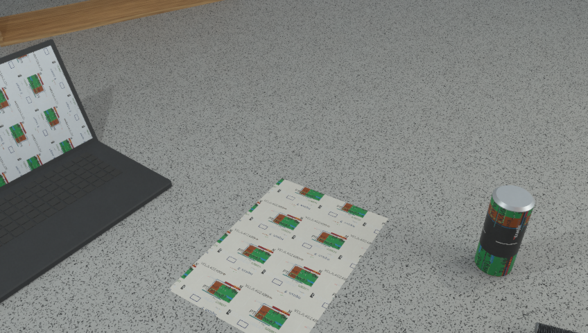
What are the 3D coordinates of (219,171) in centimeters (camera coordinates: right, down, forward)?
(-13.9, 1.0, 94.5)

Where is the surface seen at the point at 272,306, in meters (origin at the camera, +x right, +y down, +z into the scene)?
(-0.029, 0.193, 0.698)

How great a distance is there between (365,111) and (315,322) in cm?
55.4

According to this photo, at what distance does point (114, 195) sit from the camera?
0.880 metres

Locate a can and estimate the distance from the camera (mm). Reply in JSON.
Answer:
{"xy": [503, 229], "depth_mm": 673}

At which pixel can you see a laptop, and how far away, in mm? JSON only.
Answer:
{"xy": [55, 171], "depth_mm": 938}

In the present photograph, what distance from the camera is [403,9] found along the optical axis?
1584 mm

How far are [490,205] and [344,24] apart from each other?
950 millimetres

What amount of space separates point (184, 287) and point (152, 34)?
967 millimetres

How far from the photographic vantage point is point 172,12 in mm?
1616

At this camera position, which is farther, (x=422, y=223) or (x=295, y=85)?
(x=295, y=85)

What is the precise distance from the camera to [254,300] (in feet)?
2.321

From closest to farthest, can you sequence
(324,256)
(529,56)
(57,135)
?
(324,256)
(57,135)
(529,56)

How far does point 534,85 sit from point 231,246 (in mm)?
821

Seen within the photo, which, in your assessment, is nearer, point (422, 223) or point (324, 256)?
point (324, 256)

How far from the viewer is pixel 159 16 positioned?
5.199ft

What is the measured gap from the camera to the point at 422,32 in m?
1.438

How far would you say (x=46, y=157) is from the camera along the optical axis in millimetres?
945

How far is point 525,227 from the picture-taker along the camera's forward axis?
0.675 meters
